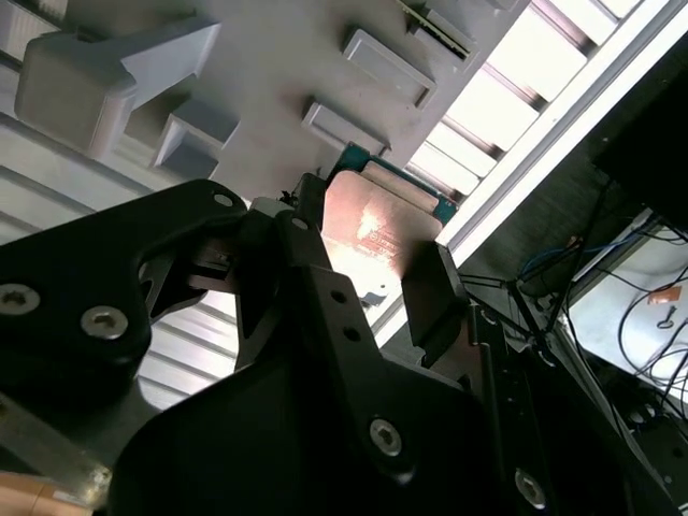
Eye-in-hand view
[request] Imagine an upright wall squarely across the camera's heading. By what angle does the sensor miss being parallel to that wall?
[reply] ~54°
